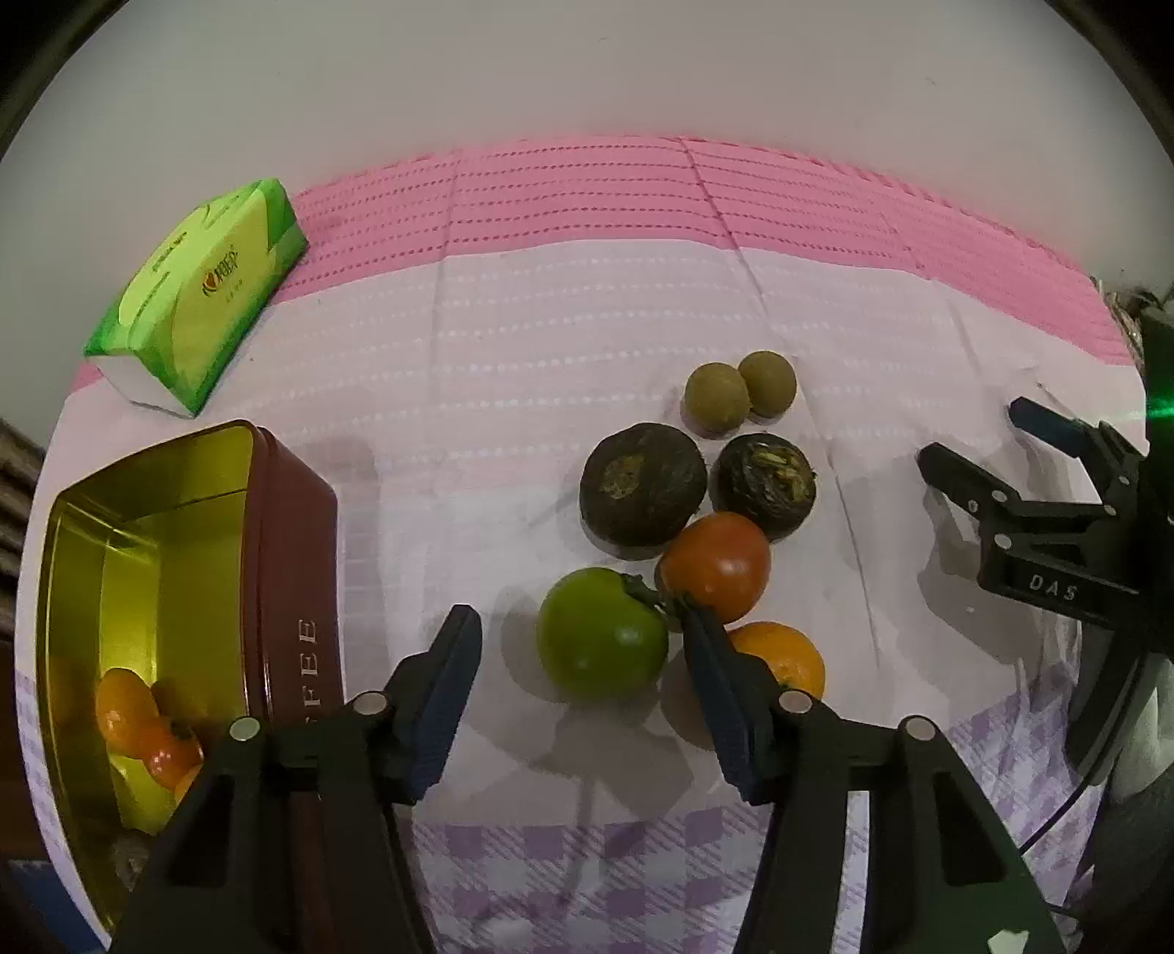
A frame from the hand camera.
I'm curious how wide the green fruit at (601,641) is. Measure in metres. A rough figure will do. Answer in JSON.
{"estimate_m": 0.03}
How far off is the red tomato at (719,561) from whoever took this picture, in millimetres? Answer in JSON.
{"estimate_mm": 121}
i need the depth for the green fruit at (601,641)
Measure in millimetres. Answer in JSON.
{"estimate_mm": 108}
